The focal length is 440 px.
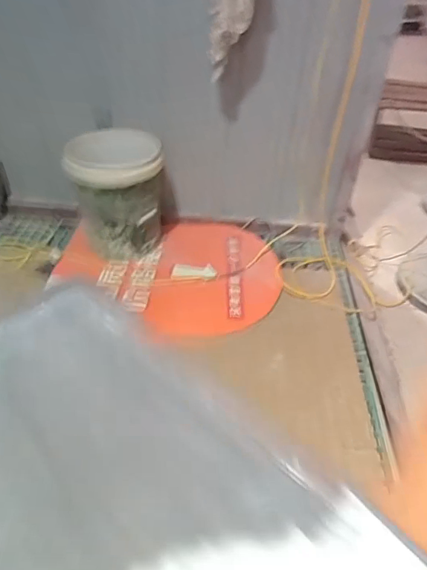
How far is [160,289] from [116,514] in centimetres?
121.4

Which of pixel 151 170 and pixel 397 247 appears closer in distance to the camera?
pixel 151 170

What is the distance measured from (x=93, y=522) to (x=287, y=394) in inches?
37.46

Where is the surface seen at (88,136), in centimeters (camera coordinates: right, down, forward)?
(-43.9, -51.9, 155.9)

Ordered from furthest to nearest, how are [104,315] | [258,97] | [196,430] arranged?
[258,97] > [104,315] > [196,430]

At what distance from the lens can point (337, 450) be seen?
108.4cm

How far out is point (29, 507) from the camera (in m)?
0.313

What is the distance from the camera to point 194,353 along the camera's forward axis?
127.1 centimetres

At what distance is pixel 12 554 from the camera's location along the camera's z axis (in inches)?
11.29

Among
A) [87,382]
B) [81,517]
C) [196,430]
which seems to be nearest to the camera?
[81,517]

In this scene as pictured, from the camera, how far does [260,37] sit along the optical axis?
4.308 feet

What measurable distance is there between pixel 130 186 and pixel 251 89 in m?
0.546

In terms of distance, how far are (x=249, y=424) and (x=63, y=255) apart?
92.7 cm

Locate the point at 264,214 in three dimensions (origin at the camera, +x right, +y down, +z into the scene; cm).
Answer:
(25.0, -34.4, 215.0)

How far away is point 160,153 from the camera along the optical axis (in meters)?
1.394

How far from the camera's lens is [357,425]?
1.144m

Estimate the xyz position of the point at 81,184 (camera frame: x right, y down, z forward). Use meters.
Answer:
(-0.427, -0.323, 1.432)

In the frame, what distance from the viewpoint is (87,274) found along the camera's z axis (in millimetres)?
1688

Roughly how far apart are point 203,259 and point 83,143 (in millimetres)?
603

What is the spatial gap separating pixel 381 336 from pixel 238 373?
559mm

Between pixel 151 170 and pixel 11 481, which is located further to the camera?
pixel 151 170

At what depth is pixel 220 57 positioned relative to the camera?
1.338 m

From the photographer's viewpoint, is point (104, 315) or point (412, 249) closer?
point (104, 315)
